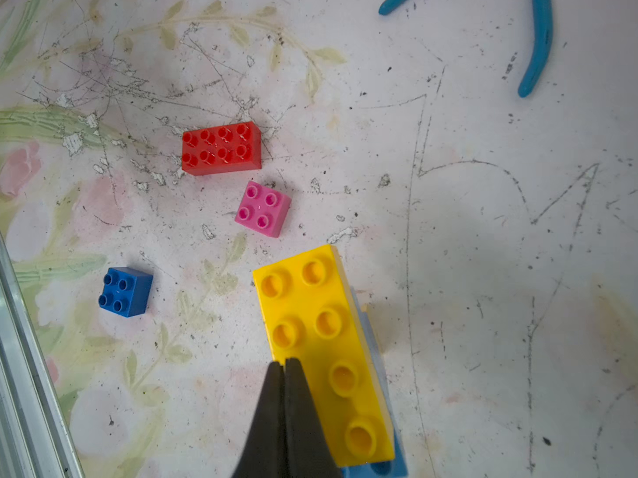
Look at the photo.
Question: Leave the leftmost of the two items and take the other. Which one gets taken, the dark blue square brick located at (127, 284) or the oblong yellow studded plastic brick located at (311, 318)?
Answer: The oblong yellow studded plastic brick

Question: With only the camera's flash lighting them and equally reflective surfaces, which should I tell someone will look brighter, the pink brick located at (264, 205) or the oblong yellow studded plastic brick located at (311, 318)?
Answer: The oblong yellow studded plastic brick

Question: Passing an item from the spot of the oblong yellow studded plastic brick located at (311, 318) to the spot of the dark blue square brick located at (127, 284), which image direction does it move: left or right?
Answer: Left

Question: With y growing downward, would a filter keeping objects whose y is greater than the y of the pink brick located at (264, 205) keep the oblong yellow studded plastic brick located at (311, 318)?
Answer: Yes

